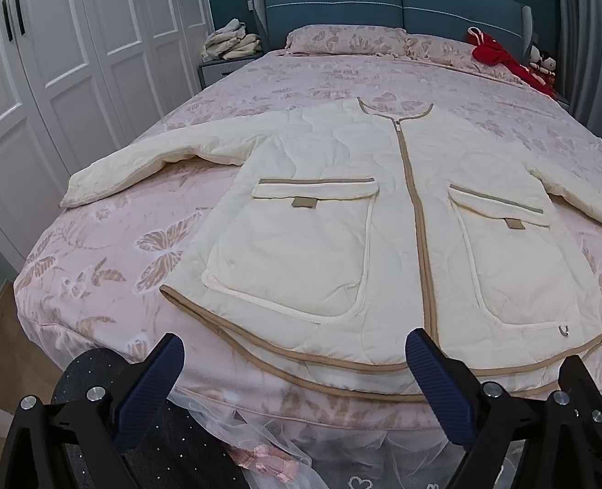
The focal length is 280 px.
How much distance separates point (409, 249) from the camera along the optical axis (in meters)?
0.27

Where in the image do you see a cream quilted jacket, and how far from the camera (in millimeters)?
(352, 210), 316 millimeters

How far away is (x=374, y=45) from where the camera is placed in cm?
118.0

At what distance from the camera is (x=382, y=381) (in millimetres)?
193

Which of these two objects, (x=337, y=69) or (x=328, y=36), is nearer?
(x=337, y=69)

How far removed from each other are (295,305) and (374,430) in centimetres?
12.9

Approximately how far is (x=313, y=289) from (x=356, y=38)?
59.57 inches

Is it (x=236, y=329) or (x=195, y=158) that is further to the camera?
(x=195, y=158)

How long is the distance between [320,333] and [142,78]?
1.63m

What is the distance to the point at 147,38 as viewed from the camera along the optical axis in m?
1.09

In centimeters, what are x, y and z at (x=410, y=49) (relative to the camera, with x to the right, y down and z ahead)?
(58.7, -103.5, 114.3)

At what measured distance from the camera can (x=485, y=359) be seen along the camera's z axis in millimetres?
183

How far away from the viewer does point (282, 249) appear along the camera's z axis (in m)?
0.28

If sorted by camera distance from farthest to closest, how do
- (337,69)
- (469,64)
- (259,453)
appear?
(469,64), (337,69), (259,453)

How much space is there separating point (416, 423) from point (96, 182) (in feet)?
2.03

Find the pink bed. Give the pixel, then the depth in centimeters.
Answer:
[110,251], 32.7 centimeters

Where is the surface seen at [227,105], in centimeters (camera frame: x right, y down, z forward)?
(-20.3, -39.1, 70.3)

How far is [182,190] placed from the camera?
1.373 feet

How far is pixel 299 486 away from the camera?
15.9 centimetres
